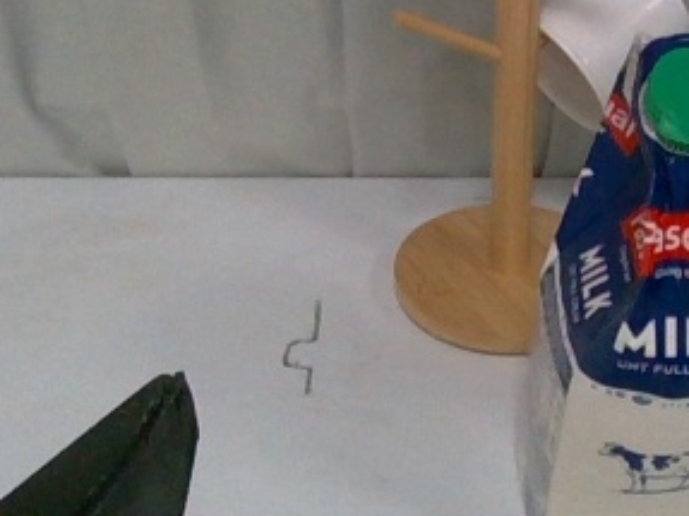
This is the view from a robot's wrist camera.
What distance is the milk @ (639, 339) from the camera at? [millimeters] 292 millimeters.
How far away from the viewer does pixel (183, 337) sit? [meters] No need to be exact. 0.52 meters.
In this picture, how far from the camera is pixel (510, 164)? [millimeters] 475 millimeters.
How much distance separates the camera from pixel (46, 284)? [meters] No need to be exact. 0.57 meters.
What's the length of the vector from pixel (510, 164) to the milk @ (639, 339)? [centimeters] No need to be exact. 20 centimeters.
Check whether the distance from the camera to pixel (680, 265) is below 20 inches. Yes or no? Yes.
